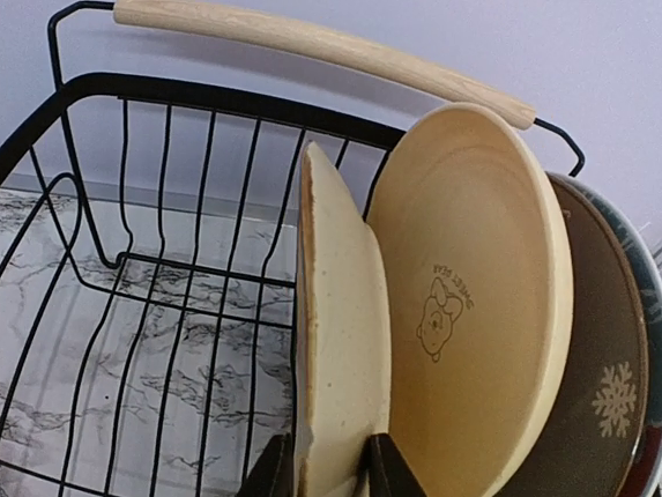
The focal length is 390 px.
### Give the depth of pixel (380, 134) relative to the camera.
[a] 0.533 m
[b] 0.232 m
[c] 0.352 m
b

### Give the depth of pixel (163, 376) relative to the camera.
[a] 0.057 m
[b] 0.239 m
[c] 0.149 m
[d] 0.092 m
b

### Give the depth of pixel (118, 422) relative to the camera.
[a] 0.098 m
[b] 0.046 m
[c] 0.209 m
c

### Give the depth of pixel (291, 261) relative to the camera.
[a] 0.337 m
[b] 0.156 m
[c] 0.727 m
a

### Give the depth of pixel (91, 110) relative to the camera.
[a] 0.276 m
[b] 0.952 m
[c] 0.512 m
a

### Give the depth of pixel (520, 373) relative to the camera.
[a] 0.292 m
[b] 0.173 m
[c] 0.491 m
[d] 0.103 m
d

